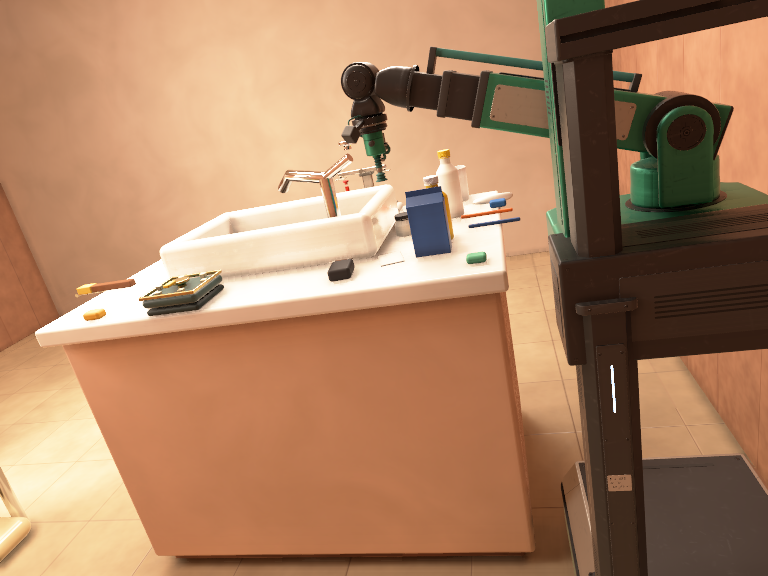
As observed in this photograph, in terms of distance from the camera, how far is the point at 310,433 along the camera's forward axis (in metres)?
1.404

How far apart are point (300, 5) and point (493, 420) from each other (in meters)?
3.184

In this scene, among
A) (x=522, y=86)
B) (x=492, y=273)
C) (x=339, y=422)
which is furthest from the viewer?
(x=339, y=422)

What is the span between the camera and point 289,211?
177.9 centimetres

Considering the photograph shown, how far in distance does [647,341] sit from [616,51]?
2.345m

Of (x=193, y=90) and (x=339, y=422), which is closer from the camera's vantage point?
(x=339, y=422)

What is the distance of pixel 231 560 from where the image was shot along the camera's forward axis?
1.688 meters

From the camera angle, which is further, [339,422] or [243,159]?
[243,159]

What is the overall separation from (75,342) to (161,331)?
0.839 feet

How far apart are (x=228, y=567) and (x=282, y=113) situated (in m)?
2.977

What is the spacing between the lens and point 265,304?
1239 mm

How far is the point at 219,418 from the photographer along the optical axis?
1.439m

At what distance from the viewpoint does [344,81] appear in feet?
3.298

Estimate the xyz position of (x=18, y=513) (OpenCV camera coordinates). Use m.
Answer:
(-1.381, 0.852, 2.026)

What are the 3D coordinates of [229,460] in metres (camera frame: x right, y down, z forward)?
(-0.429, 0.479, 1.488)

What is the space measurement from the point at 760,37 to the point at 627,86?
1.324 m

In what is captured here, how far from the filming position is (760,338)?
753 mm

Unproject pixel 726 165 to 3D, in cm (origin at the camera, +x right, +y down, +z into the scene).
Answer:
(98.0, -35.0, 153.3)

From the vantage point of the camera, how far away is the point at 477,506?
1396 millimetres

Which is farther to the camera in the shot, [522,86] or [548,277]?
[548,277]

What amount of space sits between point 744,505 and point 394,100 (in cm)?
116.2

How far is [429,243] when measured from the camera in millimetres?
1298

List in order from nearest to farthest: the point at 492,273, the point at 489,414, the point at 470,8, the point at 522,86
1. the point at 522,86
2. the point at 492,273
3. the point at 489,414
4. the point at 470,8
